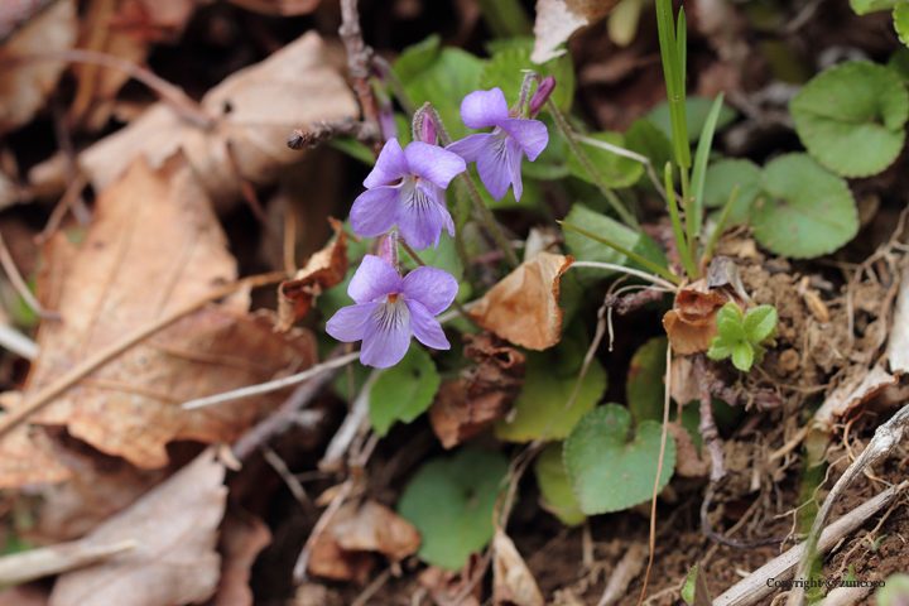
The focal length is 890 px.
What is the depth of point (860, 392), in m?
0.123
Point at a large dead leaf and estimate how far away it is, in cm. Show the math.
Pixel: (134, 292)
Opposite edges: (134, 166), (167, 461)
Size in the image = √((167 − 134)² + (461 − 166)²) = 297 px
Actual size ≈ 5.4 cm
Depth = focal length × actual size ÷ size in the image = 890 × 5.4 ÷ 297 = 16.2 cm
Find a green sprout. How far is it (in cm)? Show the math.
Pixel: (742, 335)
Opposite edges: (711, 359), (772, 306)
Size in the image = √((772 − 711)² + (359 − 306)²) = 81 px
Actual size ≈ 1.1 cm
Depth = focal length × actual size ÷ size in the image = 890 × 1.1 ÷ 81 = 12.1 cm
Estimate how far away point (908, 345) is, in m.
0.124
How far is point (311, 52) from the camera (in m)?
0.176
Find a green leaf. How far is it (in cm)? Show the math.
Pixel: (453, 505)
Opposite edges: (428, 562), (479, 451)
Size in the image = √((479 − 428)² + (562 − 451)²) = 122 px
Actual size ≈ 2.2 cm
Depth = focal length × actual size ÷ size in the image = 890 × 2.2 ÷ 122 = 16.0 cm
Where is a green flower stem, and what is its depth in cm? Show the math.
Pixel: (475, 193)
Opposite edges: (426, 102), (515, 268)
Size in the image = √((515 − 426)² + (268 − 102)²) = 188 px
Actual size ≈ 2.8 cm
Depth = focal length × actual size ÷ size in the image = 890 × 2.8 ÷ 188 = 13.3 cm
